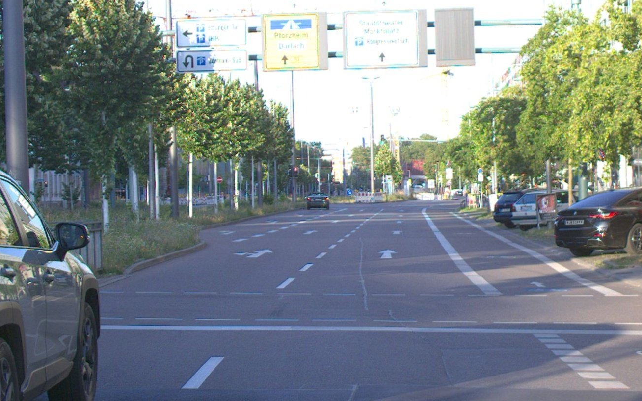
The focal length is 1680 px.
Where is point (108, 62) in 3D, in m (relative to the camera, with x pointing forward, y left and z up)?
(44.02, 5.56, 3.60)

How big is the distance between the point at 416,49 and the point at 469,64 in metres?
1.82

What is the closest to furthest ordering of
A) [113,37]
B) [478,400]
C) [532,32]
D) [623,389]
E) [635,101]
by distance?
[478,400]
[623,389]
[635,101]
[113,37]
[532,32]

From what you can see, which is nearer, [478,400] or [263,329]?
[478,400]

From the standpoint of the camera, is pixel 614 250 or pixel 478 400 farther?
pixel 614 250

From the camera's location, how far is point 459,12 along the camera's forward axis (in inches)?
2189

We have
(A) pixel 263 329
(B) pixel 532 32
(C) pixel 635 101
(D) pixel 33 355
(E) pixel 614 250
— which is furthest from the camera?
(B) pixel 532 32

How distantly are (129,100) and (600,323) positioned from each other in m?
25.2

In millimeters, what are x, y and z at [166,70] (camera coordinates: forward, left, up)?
(44223, 4069, 3408)

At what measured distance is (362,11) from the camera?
55.9 metres

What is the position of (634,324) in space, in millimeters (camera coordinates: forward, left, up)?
(19611, -3659, -1440)

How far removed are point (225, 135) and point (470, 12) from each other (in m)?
20.4

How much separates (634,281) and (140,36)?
1850 cm

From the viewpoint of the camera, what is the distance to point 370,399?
1194 centimetres

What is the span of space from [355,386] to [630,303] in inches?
433

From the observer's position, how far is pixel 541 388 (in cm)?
1274

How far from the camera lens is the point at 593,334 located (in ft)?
59.4

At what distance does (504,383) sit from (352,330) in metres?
5.18

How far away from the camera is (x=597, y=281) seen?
92.8 ft

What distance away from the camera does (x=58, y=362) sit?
9.76 meters

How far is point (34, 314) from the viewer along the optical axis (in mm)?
9036

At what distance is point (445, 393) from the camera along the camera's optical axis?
40.6ft

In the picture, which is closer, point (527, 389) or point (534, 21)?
point (527, 389)
